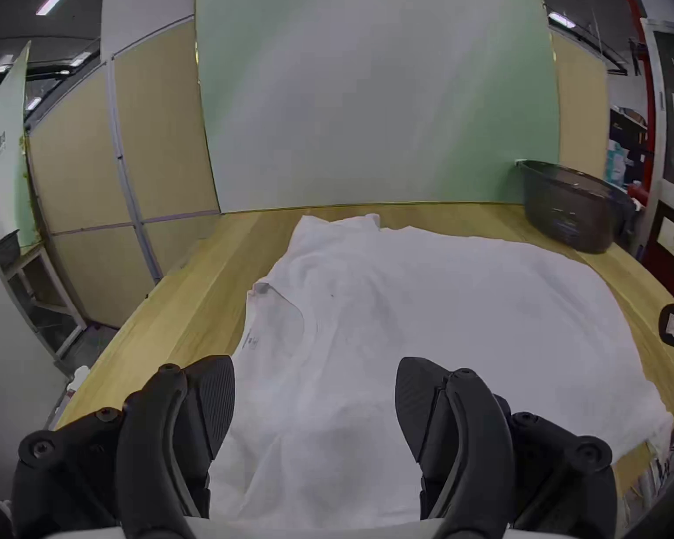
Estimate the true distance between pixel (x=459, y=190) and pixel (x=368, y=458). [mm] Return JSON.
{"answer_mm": 707}
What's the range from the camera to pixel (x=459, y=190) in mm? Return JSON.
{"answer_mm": 663}
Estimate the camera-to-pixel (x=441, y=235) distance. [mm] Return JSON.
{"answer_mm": 493}
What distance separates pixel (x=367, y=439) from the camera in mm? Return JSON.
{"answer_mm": 195}
